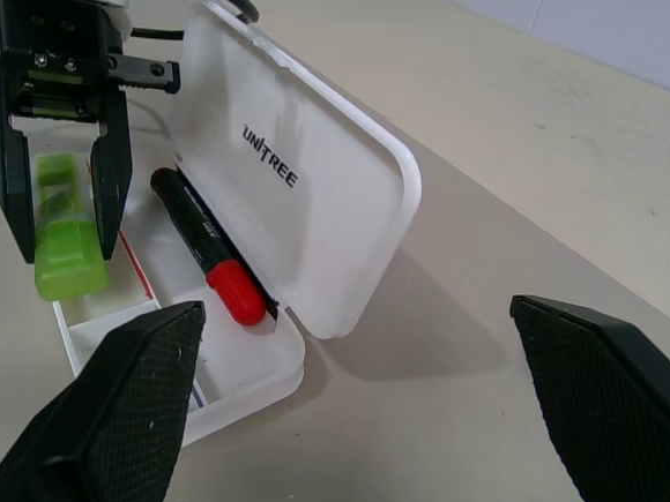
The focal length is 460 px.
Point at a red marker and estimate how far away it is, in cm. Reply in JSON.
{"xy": [229, 279], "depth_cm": 20.2}
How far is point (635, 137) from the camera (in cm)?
43.8
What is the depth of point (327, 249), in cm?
17.6
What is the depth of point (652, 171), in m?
0.393
